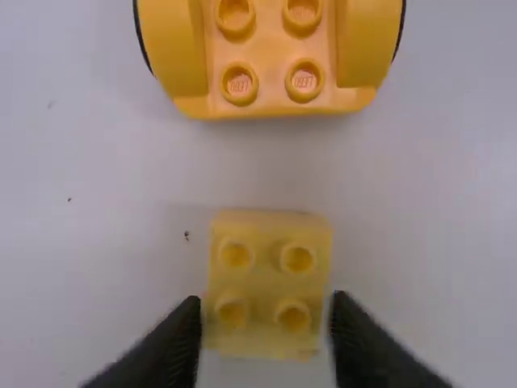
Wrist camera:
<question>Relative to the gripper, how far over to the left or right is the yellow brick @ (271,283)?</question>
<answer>0.001 m right.</answer>
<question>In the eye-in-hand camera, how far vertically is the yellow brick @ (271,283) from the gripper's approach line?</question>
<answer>0.015 m up.</answer>
